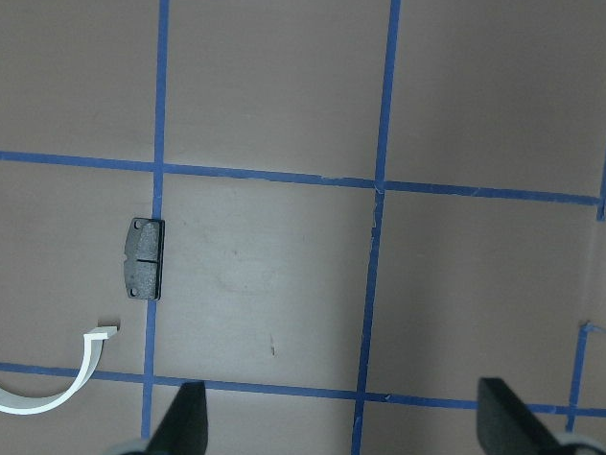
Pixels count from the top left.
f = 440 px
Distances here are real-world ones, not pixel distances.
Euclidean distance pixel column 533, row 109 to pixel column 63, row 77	50.3 cm
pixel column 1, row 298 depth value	50.0 cm
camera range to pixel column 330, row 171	48.2 cm
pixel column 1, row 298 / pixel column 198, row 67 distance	33.9 cm
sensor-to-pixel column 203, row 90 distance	47.5 cm
